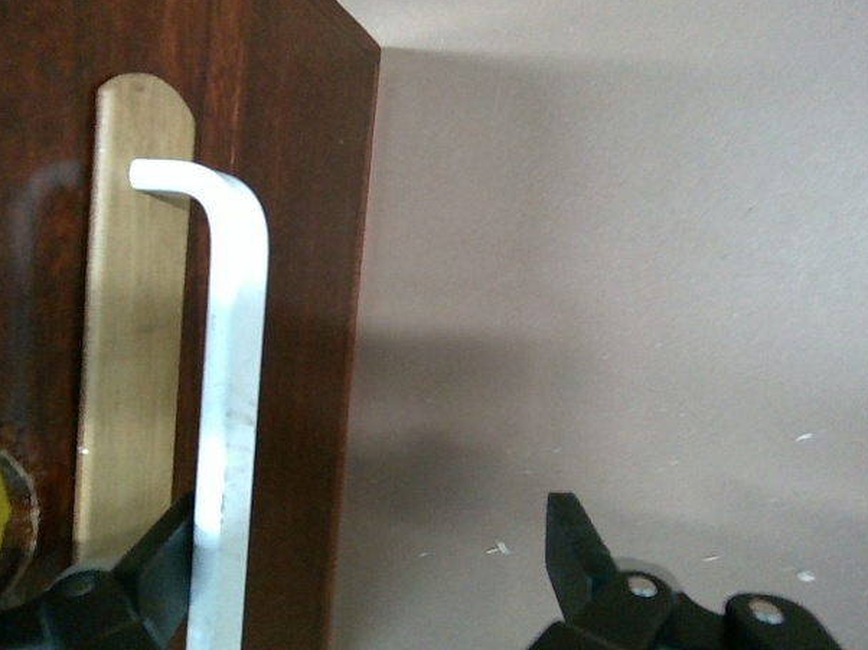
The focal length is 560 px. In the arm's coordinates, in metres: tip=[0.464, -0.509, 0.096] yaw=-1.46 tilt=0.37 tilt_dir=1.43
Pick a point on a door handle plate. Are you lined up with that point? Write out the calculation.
Door handle plate: at (131, 320)
Where the gripper would land: (475, 440)
Error right in the image ≈ -0.049 m
Error up in the image ≈ 0.061 m
Image right, in the arm's axes = (cos(yaw), sin(yaw)) = (cos(-1.46), sin(-1.46)) = (0.111, -0.994)
Image up, in the arm's axes = (-sin(yaw), cos(yaw)) = (0.994, 0.111)
Move = error right × image right + error up × image up = -0.049 × (0.111, -0.994) + 0.061 × (0.994, 0.111) = (0.055, 0.055) m
Goal = tip + move = (0.464, -0.509) + (0.055, 0.055) = (0.519, -0.454) m
Length of the move = √(0.055² + 0.055²) = 0.078 m
Lined up (within 0.02 m)? 0.078 ≥ 0.02, so no
